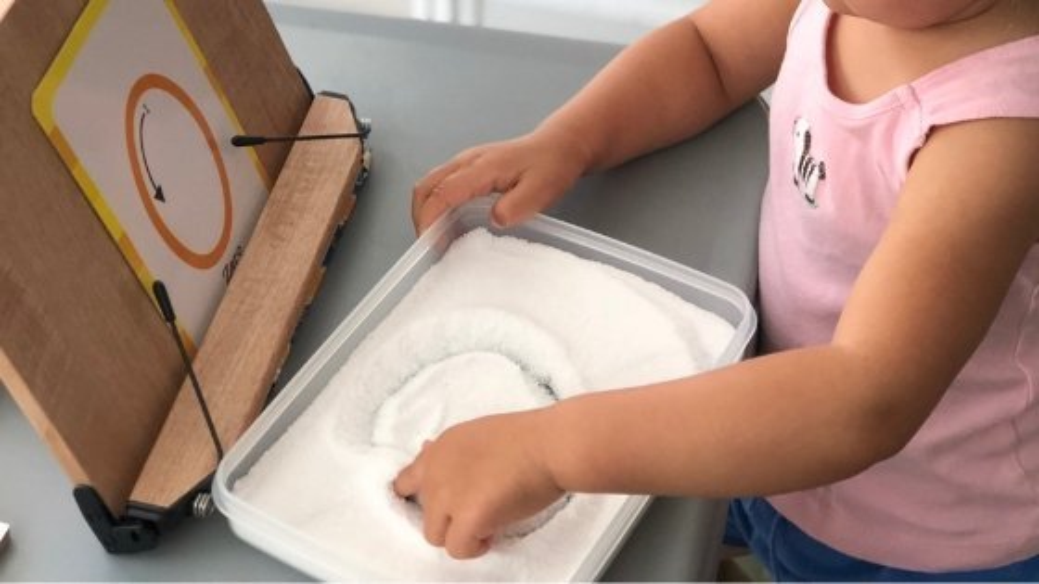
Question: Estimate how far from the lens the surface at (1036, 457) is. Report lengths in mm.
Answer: 1082 mm

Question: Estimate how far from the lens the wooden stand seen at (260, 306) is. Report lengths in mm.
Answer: 966 mm

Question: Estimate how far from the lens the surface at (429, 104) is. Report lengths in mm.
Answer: 1140 mm

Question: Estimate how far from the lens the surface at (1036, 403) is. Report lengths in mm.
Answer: 1055 mm

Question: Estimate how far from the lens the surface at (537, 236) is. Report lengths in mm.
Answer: 1037 mm

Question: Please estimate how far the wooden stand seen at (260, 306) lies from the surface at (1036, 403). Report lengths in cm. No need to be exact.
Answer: 48 cm

